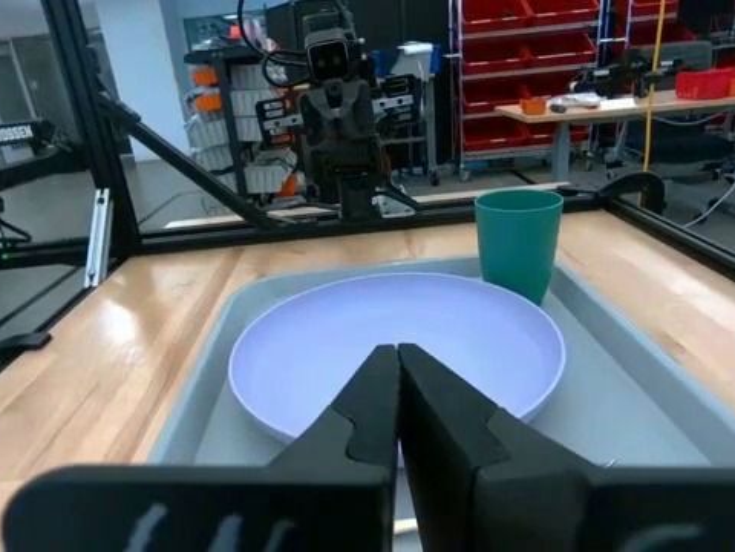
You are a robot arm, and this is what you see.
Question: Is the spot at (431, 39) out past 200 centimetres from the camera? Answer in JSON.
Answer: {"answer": true}

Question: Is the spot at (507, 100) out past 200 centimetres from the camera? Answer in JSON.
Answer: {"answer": true}

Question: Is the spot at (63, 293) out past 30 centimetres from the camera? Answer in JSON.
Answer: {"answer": true}

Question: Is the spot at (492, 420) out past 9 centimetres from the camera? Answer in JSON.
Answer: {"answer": false}

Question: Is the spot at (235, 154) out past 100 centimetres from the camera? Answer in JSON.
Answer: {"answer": true}

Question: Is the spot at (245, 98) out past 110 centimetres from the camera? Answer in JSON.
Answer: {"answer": true}

